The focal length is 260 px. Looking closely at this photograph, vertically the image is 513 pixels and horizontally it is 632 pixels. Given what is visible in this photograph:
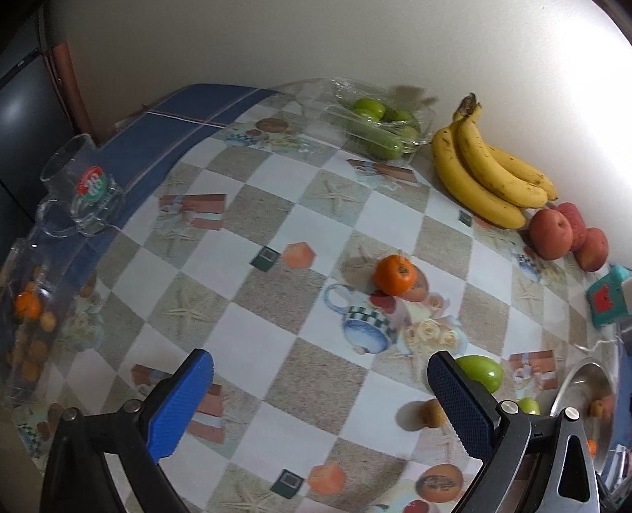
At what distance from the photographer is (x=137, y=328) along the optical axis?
0.200 metres

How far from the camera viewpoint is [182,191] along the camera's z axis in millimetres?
284

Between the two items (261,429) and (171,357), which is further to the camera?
(171,357)

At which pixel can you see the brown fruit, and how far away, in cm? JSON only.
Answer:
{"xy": [433, 413], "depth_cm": 16.0}

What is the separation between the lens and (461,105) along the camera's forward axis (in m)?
0.270

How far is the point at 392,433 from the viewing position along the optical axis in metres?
0.170

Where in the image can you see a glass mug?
[80,190]

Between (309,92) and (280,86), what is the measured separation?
0.134 meters

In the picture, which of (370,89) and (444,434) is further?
(370,89)

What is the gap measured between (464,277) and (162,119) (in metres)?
0.563

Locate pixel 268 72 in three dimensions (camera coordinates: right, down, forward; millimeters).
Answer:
(-93, -367, 412)

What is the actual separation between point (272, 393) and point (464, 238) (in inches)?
10.41

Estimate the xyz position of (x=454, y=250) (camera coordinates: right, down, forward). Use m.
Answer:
(0.155, -0.009, 0.261)

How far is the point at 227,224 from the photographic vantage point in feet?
0.861

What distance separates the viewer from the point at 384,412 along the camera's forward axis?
18.0 centimetres

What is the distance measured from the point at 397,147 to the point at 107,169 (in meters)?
0.456

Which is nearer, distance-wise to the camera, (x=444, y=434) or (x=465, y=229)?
(x=444, y=434)

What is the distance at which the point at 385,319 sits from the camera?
222 millimetres

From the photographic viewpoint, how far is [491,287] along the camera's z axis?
24.1cm

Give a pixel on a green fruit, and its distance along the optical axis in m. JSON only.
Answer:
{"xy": [485, 373], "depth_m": 0.167}
